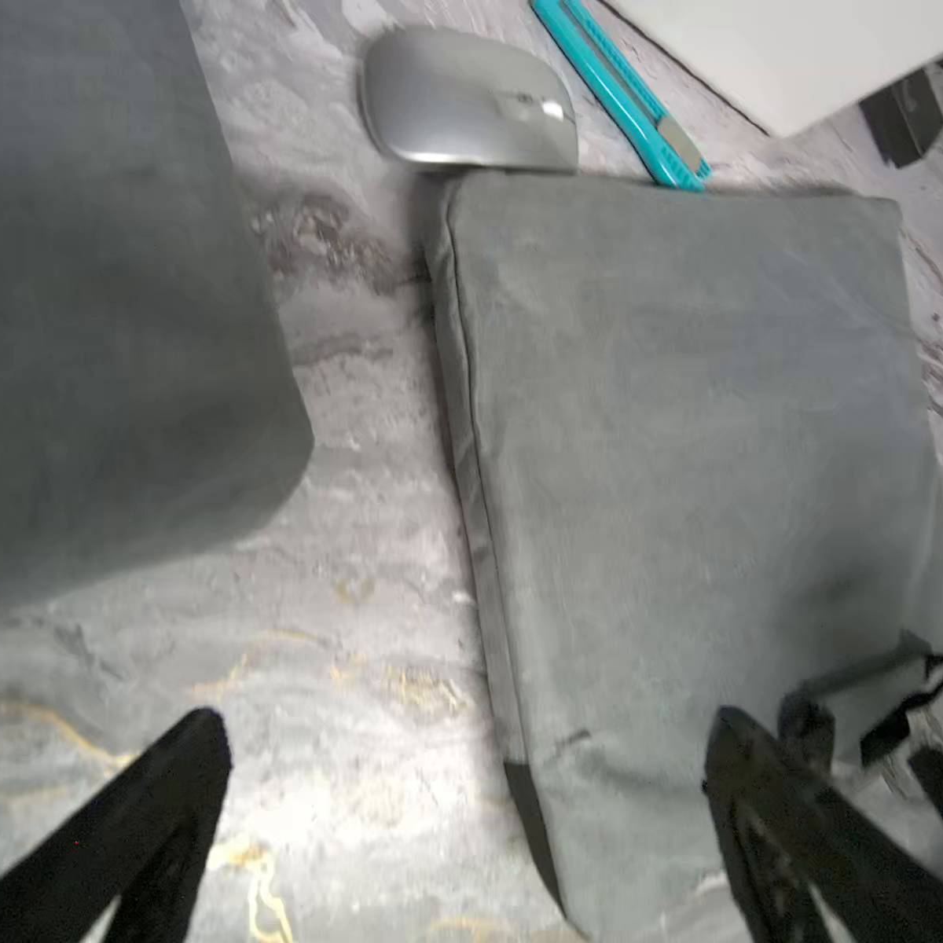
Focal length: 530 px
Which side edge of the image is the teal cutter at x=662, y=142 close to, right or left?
right
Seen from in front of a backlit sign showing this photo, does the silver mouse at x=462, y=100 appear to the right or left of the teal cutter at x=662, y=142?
left
